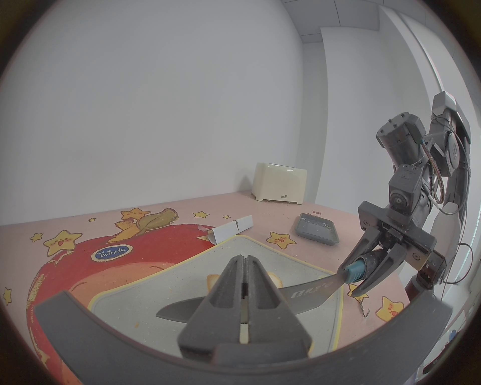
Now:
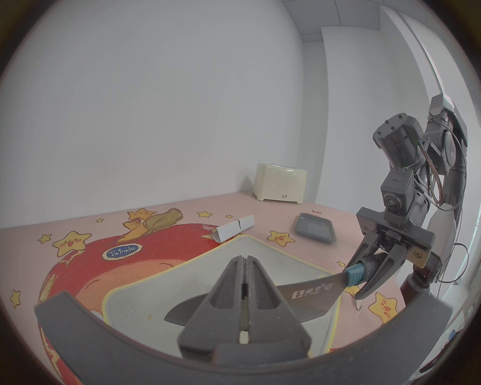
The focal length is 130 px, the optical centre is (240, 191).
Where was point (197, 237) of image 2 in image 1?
[192, 239]
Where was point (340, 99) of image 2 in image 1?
[340, 99]
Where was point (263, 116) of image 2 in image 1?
[262, 115]
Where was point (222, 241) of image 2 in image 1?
[218, 242]
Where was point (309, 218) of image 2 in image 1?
[310, 219]
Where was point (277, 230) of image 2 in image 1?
[277, 232]
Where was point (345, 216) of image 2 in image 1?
[346, 217]
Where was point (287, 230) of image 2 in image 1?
[288, 231]
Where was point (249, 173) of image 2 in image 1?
[248, 173]
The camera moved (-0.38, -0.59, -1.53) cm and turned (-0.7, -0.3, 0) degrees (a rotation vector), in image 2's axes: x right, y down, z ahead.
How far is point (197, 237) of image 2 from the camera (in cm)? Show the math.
In image 1: (192, 239)
Lens distortion: small
Corrected for the turn = (192, 239) rotated by (0.7, 0.3, 0) degrees = (193, 237)
Disparity in x = 193 - 197 = -4 px, too small to triangulate
Estimated depth ≈ 23.8 cm
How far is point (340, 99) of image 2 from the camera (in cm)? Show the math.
In image 1: (340, 99)
Lens distortion: too large to triangulate
Estimated depth ≈ 77.9 cm
